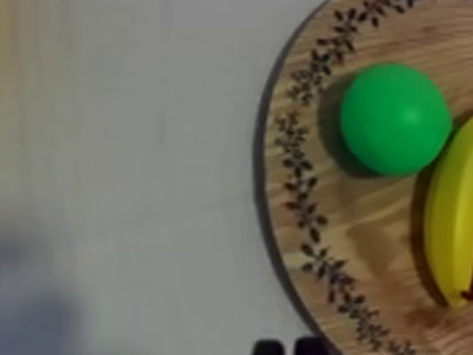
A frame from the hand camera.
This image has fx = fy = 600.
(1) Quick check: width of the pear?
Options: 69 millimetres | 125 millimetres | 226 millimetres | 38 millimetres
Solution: 69 millimetres
